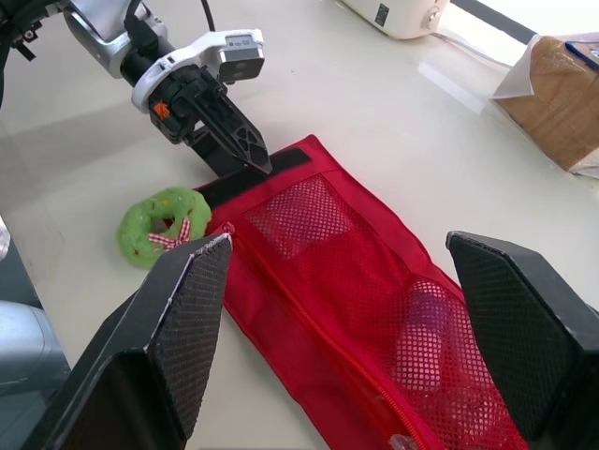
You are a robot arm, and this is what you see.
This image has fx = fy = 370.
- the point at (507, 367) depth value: 7.4 centimeters
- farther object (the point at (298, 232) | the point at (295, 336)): the point at (298, 232)
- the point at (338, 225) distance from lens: 33.7 centimeters
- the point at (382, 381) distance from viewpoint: 25.4 centimeters
